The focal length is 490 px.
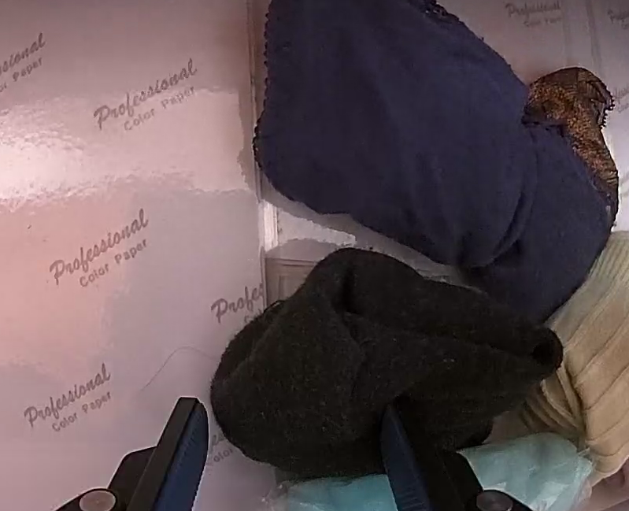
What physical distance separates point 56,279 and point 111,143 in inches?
1.66

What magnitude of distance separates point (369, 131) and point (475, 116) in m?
0.029

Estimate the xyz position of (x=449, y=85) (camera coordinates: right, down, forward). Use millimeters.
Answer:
(35, -44, 116)

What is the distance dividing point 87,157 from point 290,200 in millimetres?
60

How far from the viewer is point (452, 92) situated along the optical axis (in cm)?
11.7

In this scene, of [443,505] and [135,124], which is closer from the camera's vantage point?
[443,505]

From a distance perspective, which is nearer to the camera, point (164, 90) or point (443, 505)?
point (443, 505)

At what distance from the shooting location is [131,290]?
0.130m

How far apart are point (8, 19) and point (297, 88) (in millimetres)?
97

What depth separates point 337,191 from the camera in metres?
0.125

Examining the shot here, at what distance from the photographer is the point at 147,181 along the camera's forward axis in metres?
0.130

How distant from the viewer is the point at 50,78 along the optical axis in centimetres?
12.2

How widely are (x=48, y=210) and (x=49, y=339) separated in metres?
0.038

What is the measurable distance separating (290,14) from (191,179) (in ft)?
0.173

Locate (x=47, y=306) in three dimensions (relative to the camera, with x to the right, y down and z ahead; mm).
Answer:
(-77, 15, 125)

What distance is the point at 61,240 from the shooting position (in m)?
0.126

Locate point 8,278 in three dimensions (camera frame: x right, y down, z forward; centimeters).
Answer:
(-9.0, 0.6, 12.3)

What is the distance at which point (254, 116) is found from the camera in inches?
5.28

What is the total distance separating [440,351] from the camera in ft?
0.331

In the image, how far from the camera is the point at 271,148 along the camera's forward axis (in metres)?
0.122
